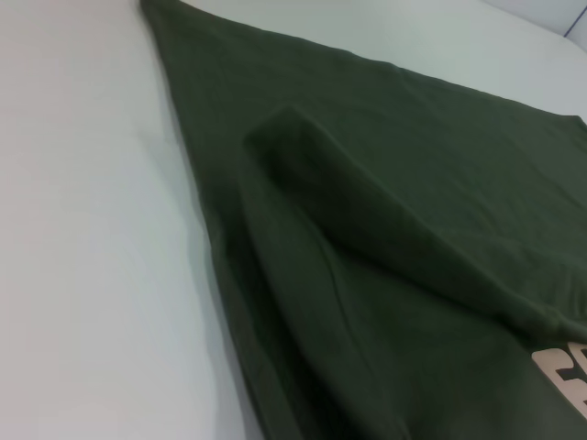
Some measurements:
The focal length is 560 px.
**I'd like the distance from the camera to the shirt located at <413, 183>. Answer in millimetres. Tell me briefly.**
386 millimetres, roughly.

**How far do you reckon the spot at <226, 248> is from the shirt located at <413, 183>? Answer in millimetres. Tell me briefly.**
Approximately 177 millimetres.

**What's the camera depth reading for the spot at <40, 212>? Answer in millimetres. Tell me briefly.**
Somewhere near 236 millimetres.

